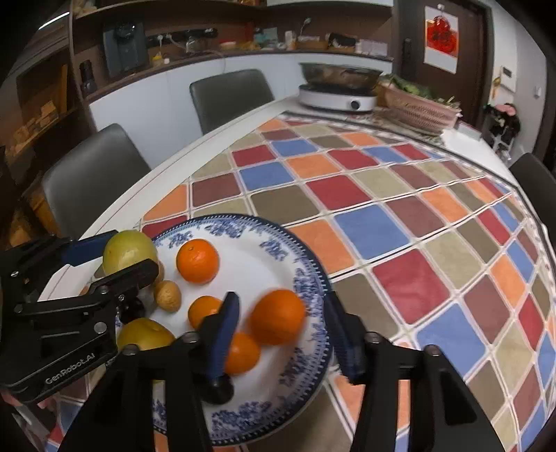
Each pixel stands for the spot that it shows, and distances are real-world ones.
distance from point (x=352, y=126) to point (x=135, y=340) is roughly fifty-five centimetres
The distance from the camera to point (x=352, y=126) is forty-four centimetres.
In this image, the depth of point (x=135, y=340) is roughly eleven centimetres.
